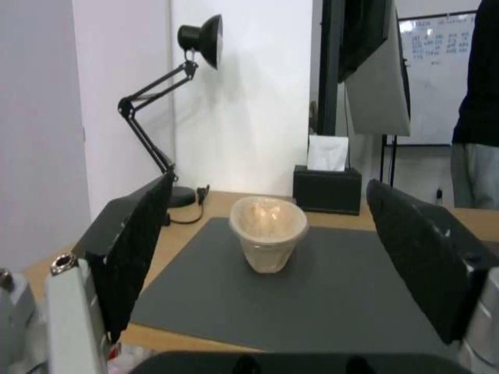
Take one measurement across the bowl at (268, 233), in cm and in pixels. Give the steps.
Real span ≈ 14.3 cm
Opposite edges: (231, 209), (293, 249)
Span in pixels = √((293 − 231)² + (249 − 209)²) = 74 px
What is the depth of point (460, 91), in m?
2.28
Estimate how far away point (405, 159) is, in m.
2.61
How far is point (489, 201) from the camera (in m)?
1.13
